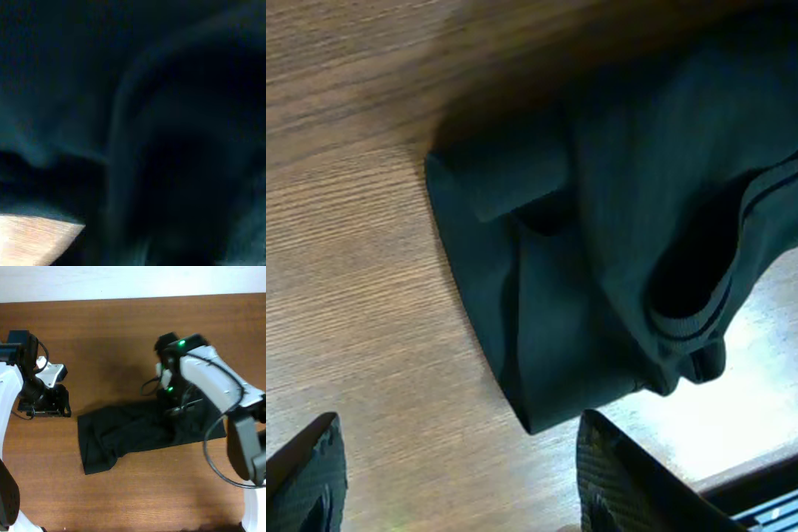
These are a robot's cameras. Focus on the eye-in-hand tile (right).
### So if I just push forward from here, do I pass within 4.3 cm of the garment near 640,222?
Nope.

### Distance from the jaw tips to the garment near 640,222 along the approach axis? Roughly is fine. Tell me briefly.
Along the tool axis, the garment near 640,222 sits beyond the tool tip by 12 cm.

